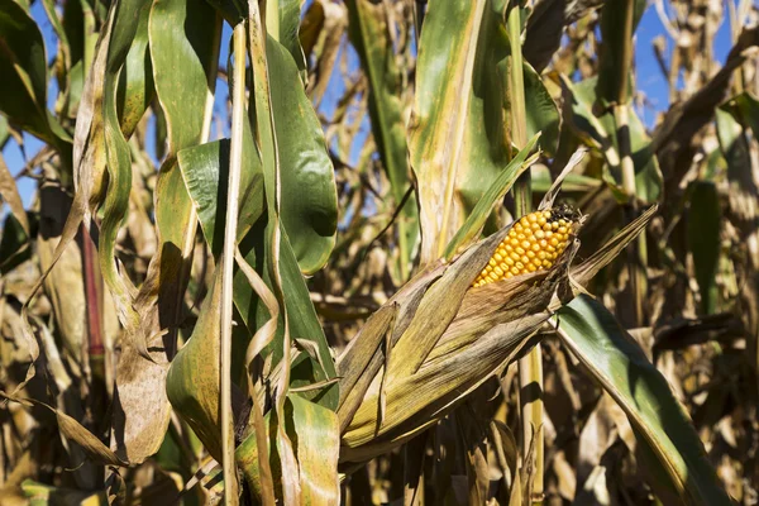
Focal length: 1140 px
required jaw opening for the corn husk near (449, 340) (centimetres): 7.8
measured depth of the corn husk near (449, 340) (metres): 0.728
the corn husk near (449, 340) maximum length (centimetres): 24.0
